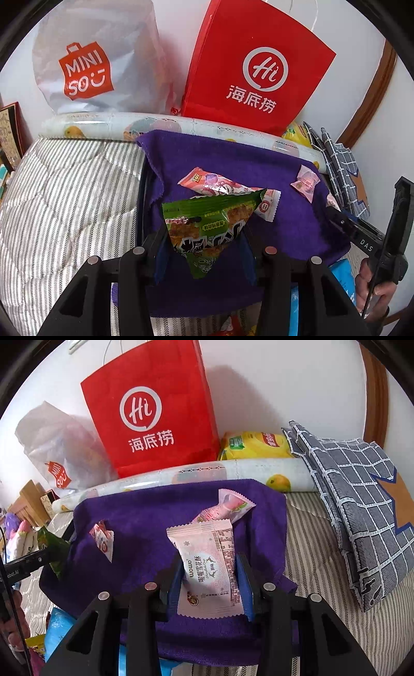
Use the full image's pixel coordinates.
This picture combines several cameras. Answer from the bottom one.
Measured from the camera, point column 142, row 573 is 0.166 m away.
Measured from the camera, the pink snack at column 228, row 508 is 0.179 m away.
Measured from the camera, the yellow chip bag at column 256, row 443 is 0.267 m away.
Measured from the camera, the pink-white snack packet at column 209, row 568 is 0.100 m away.
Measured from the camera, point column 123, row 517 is 0.239 m away.
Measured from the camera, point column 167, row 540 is 0.195 m away.
